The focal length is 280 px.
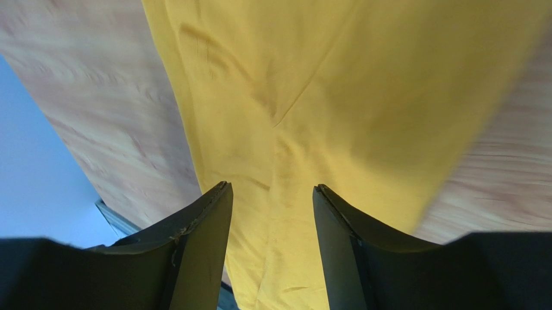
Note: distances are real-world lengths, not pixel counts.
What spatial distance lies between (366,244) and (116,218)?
78.7 centimetres

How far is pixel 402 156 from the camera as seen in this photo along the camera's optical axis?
16.0 cm

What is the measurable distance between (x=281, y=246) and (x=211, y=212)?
204 millimetres

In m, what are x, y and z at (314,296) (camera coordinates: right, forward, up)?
(0.048, 0.317, -0.164)

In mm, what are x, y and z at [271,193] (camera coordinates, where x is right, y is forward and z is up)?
(-1, 249, -35)

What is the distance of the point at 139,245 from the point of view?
68 millimetres

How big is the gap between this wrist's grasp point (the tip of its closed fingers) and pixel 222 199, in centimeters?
3.3

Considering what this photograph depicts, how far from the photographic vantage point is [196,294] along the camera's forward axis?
0.086m

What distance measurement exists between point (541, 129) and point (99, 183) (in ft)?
2.265

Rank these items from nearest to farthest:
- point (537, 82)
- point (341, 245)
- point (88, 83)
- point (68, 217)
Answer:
point (341, 245), point (537, 82), point (88, 83), point (68, 217)

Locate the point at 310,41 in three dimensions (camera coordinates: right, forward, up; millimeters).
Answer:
(21, 151, 62)

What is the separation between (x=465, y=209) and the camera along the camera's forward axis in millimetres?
157

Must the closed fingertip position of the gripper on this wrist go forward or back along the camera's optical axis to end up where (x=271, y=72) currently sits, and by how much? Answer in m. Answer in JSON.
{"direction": "forward", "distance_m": 0.028}

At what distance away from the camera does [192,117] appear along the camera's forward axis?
0.248m

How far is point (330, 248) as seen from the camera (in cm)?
10.3

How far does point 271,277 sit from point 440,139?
0.912ft

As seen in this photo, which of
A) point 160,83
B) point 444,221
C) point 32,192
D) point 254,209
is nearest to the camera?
point 444,221

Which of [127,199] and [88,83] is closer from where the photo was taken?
[88,83]

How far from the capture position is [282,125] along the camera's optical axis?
0.646 feet

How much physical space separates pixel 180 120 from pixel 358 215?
0.220 meters

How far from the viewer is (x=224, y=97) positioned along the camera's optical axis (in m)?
0.215

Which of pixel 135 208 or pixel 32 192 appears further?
pixel 32 192

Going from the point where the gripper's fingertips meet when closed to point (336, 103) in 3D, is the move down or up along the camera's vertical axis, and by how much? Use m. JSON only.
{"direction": "up", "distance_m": 0.047}

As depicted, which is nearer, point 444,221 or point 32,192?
point 444,221

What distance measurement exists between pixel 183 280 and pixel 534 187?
160 mm

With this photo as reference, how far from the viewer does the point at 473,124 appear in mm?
130

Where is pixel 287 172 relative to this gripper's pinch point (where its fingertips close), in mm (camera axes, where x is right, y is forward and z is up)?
(12, 71, 3)
